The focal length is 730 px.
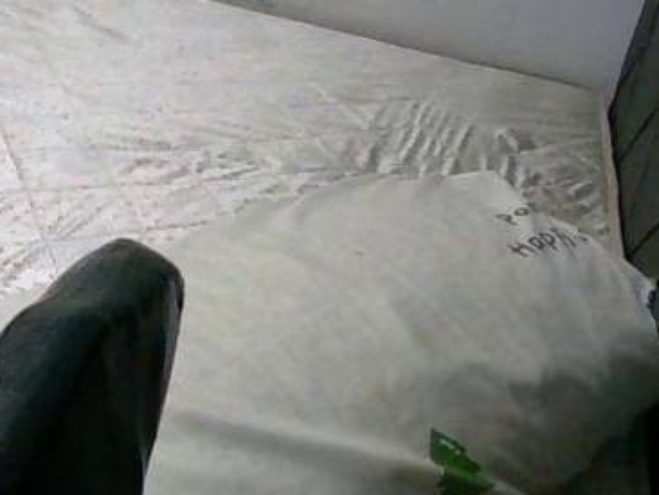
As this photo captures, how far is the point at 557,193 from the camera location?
0.933 metres

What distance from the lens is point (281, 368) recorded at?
0.395 metres

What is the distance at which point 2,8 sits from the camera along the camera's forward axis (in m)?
1.234

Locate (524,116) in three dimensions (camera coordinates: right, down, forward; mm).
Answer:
(303, -204, 1129)

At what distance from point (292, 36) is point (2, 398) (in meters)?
1.297

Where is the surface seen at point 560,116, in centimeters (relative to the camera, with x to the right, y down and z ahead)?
(36.4, -20.6, 114.1)

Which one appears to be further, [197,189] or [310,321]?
[197,189]

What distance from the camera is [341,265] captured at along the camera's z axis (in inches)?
18.67

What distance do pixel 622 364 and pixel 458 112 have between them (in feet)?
2.247

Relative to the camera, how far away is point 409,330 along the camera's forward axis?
432 mm

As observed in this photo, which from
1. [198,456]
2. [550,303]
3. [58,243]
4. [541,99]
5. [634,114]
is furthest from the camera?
[541,99]

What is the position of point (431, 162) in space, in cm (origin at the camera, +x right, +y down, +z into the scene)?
(13.5, -11.2, 96.8)

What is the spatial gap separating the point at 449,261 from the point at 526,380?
100 millimetres

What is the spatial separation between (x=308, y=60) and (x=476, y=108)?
29.0 cm

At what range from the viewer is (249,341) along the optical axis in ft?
1.340

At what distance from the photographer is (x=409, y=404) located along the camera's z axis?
0.396 meters

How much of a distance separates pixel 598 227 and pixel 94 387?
2.873ft

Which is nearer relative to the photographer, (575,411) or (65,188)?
(575,411)

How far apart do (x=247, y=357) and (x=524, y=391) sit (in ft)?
0.543

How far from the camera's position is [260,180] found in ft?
2.876

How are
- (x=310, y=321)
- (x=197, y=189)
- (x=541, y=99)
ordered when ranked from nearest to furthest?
1. (x=310, y=321)
2. (x=197, y=189)
3. (x=541, y=99)

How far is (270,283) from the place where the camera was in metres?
0.452

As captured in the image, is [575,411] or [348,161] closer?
[575,411]
